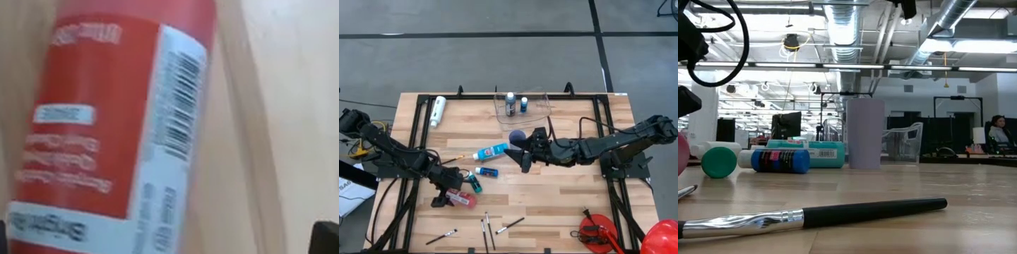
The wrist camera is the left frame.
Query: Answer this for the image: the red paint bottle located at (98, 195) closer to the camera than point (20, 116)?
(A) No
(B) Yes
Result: B
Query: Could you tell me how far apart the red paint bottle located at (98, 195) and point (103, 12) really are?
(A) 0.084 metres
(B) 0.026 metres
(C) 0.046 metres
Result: C
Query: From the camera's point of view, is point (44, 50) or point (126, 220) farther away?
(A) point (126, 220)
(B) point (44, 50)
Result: B
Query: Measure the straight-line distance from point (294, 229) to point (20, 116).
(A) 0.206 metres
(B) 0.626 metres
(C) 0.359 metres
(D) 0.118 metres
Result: D
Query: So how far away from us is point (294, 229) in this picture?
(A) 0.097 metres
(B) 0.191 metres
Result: B
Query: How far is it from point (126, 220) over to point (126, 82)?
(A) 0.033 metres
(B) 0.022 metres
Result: A
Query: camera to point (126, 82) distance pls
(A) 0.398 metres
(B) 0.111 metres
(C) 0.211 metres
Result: B
